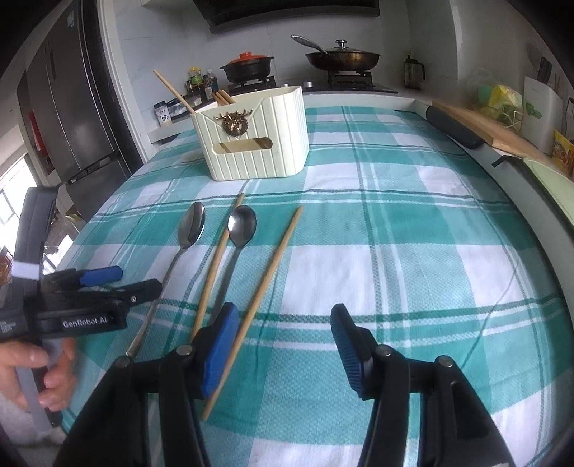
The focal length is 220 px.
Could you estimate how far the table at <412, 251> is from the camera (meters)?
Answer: 0.190 m
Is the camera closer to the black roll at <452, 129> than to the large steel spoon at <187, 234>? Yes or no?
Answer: no
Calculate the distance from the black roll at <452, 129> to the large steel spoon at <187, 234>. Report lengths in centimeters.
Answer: 56.0 cm
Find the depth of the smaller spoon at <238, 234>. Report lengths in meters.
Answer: 0.234 m
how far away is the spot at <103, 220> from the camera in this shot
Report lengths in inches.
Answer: 14.3 in
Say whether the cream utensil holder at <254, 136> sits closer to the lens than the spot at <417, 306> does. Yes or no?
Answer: no
